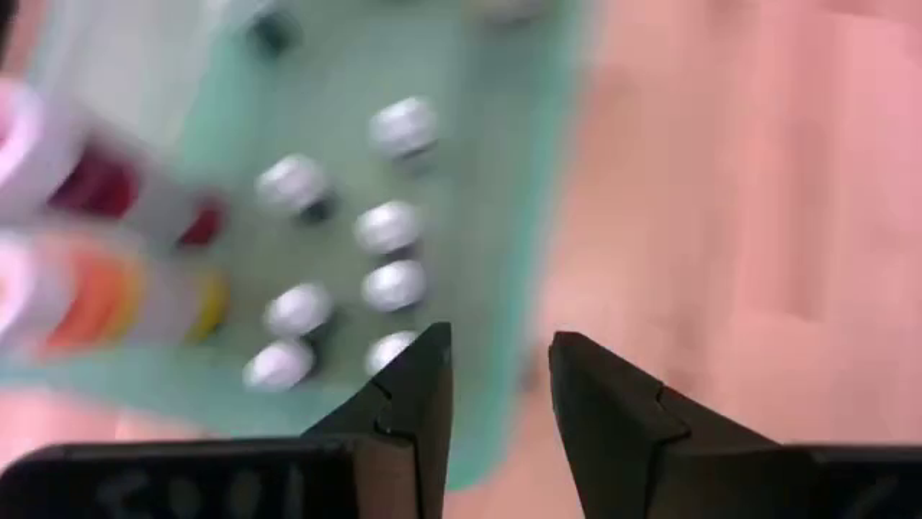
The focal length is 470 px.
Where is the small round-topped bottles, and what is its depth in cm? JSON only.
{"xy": [386, 283], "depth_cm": 18.9}
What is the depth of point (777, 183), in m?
0.218
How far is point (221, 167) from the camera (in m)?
0.218
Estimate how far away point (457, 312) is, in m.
0.210
